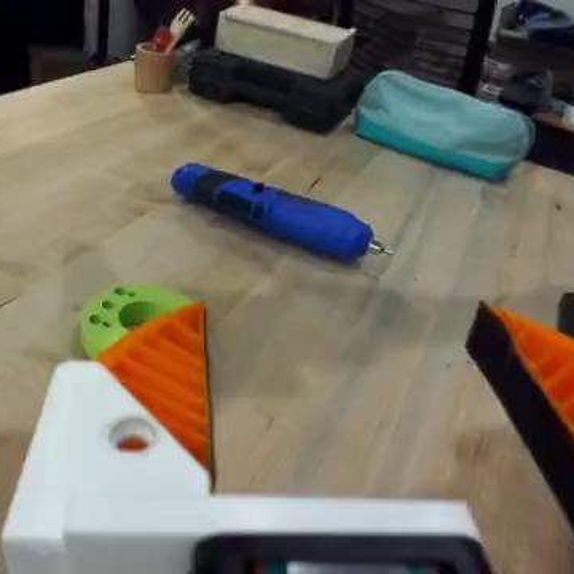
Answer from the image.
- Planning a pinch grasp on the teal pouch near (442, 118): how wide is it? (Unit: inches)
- 3.8 in
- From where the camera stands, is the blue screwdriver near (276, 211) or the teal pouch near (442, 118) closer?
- the blue screwdriver
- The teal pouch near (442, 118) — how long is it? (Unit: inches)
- 8.9 in
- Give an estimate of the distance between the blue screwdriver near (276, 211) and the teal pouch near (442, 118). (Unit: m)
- 0.363 m
